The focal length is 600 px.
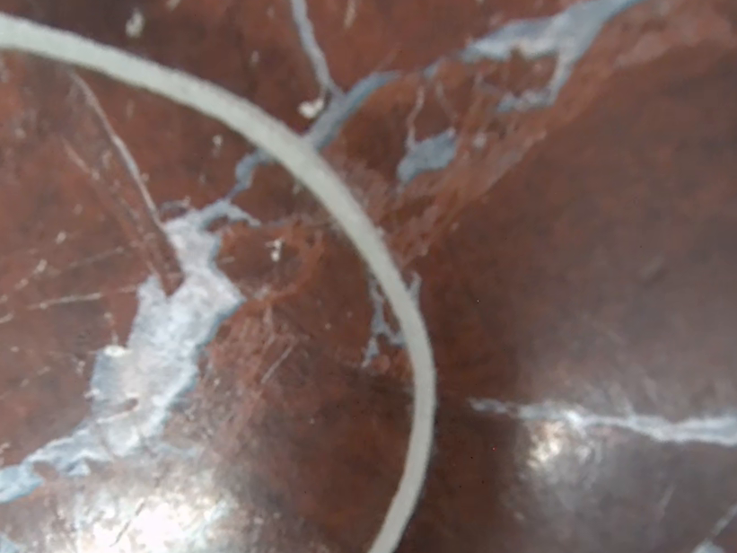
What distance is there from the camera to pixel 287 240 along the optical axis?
83mm

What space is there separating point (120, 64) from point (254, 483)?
0.06 metres

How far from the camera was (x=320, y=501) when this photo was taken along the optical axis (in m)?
0.09

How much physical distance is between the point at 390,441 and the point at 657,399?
0.04 metres

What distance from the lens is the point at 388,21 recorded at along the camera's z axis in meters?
0.08

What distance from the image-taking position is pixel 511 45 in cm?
7.8

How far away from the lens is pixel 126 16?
0.08 meters

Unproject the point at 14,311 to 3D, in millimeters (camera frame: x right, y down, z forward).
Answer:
(-52, 5, 85)

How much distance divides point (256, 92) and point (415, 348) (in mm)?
38

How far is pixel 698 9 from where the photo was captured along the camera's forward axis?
7.8cm

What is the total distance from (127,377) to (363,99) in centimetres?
5.0

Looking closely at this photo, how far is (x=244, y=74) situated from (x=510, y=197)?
37 millimetres

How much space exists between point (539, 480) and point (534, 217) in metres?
0.04

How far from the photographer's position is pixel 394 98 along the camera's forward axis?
8.0cm

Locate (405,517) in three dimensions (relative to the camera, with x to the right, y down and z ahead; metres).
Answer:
(0.006, 0.036, 0.092)

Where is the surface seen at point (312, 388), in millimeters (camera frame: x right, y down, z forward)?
(-8, 16, 88)

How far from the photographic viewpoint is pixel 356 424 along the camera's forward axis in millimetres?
89

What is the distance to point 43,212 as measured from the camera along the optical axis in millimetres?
83
